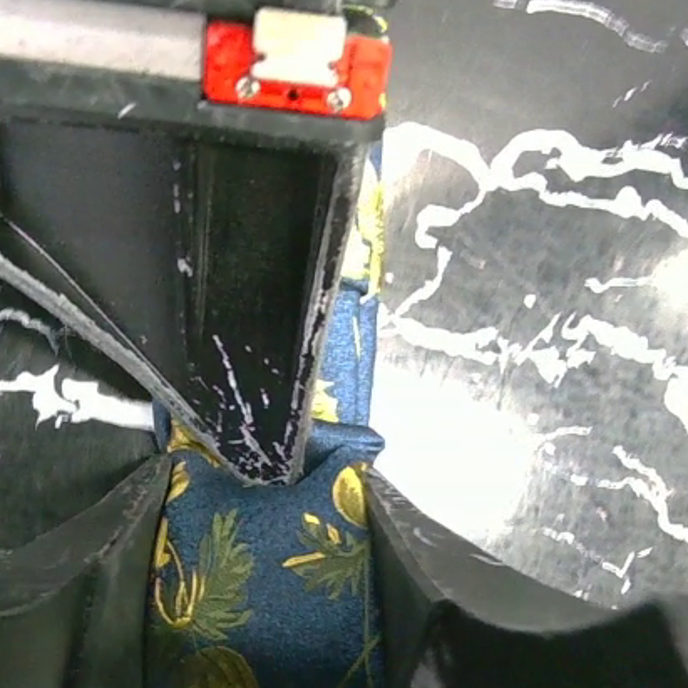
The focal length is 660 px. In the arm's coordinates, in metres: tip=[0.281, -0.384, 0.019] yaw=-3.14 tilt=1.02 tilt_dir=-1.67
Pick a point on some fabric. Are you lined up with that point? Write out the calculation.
Fabric: pixel (265, 643)
Spot straight below the gripper: (268, 479)
Offset right in the image ≈ -0.006 m
Offset up in the image ≈ -0.028 m
Image right, in the arm's axes = (cos(yaw), sin(yaw)) = (cos(-3.14), sin(-3.14)) = (-1.000, -0.002)
Image up, in the arm's axes = (-sin(yaw), cos(yaw)) = (0.002, -1.000)
Move = offset right × image right + offset up × image up = -0.006 × (-1.000, -0.002) + (-0.028) × (0.002, -1.000) = (0.006, 0.028) m
Target = tip + move = (0.281, -0.384) + (0.006, 0.028) = (0.287, -0.356) m
Distance to move = √(0.006² + 0.028²) = 0.029 m
Lined up (within 0.02 m)? 0.029 ≥ 0.02, so no
